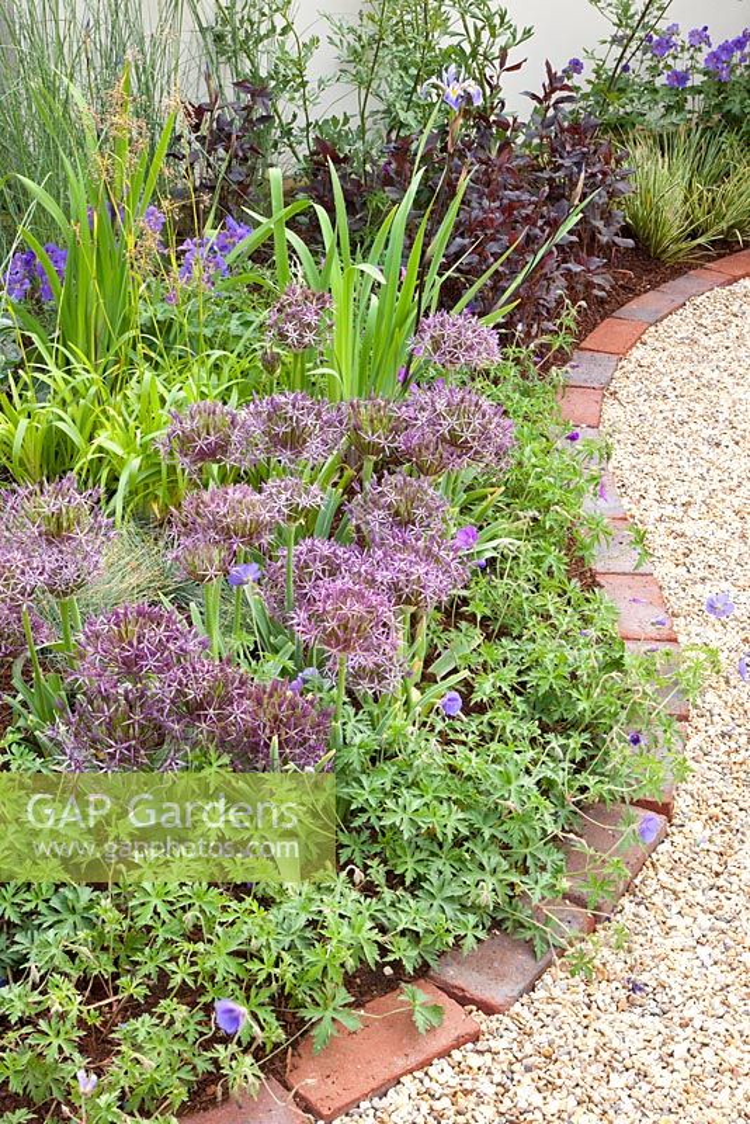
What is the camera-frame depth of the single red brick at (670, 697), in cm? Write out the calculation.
Edges: (632, 639), (684, 722)
Physical size parallel to the image plane ≈ 21.4 cm
Apparent size = √((684 − 632)² + (722 − 639)²) = 98 px
Focal length ≈ 1250 px
Depth = focal length × physical size / apparent size = 1250 × 21.4 / 98 = 273.0 cm
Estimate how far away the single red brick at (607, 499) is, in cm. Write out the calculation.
Edges: (607, 473), (607, 519)
Physical size parallel to the image plane ≈ 12.5 cm
Apparent size = 519 − 473 = 46 px
Depth = focal length × physical size / apparent size = 1250 × 12.5 / 46 = 339.7 cm
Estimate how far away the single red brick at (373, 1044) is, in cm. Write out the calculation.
Edges: (293, 1096), (457, 1003)
Physical size parallel to the image plane ≈ 28.7 cm
Apparent size = √((457 − 293)² + (1096 − 1003)²) = 189 px
Depth = focal length × physical size / apparent size = 1250 × 28.7 / 189 = 189.8 cm
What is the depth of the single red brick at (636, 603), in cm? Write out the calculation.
Edges: (598, 577), (675, 640)
Physical size parallel to the image plane ≈ 23.9 cm
Apparent size = √((675 − 598)² + (640 − 577)²) = 99 px
Depth = focal length × physical size / apparent size = 1250 × 23.9 / 99 = 301.8 cm
